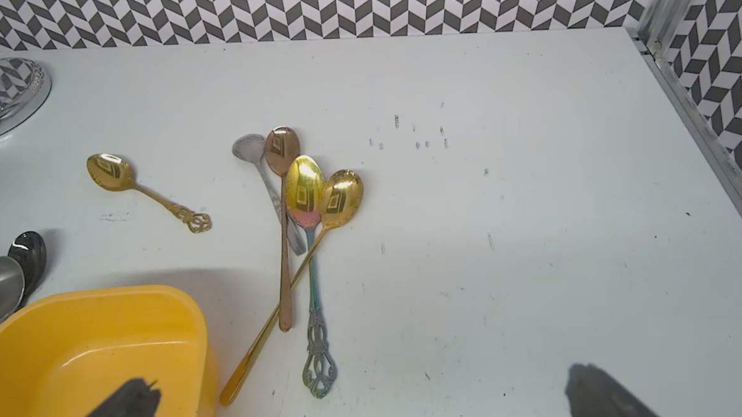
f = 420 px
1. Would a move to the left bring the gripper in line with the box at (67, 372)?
Yes
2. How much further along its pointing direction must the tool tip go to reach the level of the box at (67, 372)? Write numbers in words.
Sixteen centimetres
